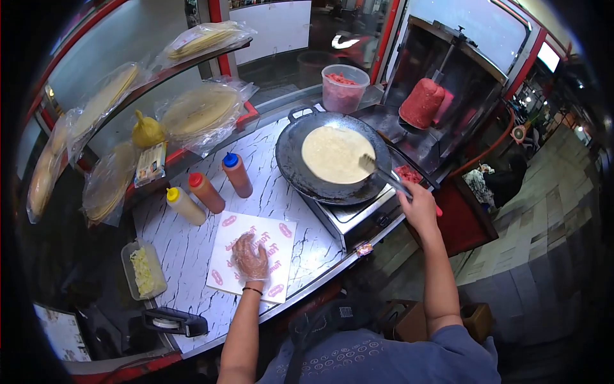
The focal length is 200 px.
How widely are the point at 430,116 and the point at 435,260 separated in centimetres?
51.6

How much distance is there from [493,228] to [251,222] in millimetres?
1136

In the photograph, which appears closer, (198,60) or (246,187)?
(198,60)

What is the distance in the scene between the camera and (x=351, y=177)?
0.544 metres

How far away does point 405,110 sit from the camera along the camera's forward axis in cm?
62.4

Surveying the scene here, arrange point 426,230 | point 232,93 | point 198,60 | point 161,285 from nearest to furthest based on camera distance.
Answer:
point 198,60
point 426,230
point 232,93
point 161,285

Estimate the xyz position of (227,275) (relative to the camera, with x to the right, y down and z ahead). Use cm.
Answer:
(-26.2, 23.0, 52.2)

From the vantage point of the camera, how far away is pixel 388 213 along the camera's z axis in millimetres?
564

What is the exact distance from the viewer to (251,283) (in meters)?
0.476

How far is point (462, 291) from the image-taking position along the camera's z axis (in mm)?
1267

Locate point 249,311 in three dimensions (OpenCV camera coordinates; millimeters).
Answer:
(-164, 282, 416)

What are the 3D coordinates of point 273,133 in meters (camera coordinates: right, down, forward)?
(-0.170, -0.271, 0.772)

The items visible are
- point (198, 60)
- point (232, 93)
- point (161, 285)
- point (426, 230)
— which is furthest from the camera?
point (161, 285)

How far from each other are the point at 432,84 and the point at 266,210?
0.711 metres

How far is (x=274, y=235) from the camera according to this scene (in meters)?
0.586

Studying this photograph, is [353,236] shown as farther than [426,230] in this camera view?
Yes

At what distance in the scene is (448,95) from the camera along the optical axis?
562mm

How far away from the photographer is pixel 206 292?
0.495m

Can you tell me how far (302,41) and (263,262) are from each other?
77.4 centimetres

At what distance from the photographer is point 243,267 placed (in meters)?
0.488

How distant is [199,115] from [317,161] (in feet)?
1.130

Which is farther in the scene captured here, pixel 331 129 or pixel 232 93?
pixel 331 129

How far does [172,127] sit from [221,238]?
368 millimetres
